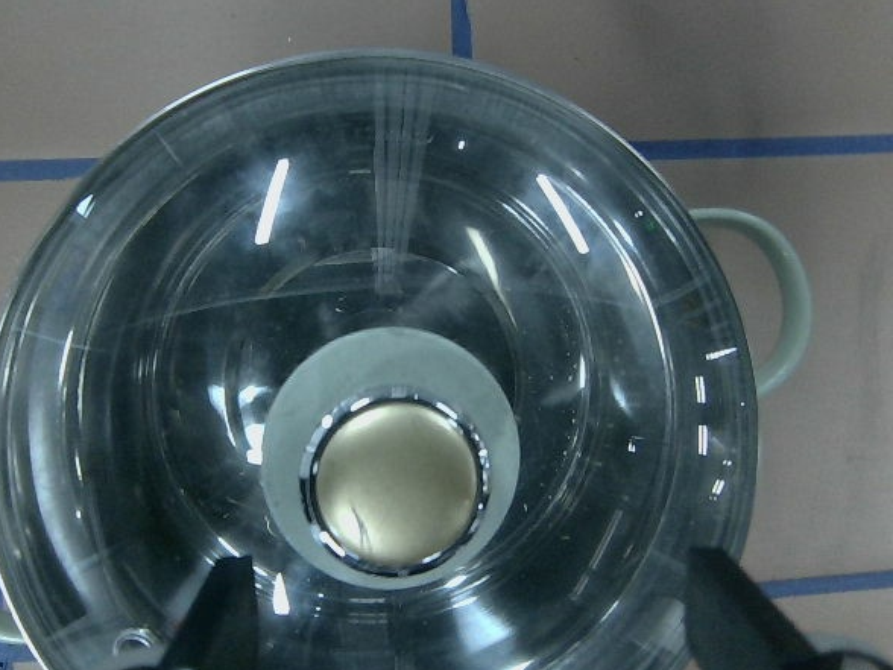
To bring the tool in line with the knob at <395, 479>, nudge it left.
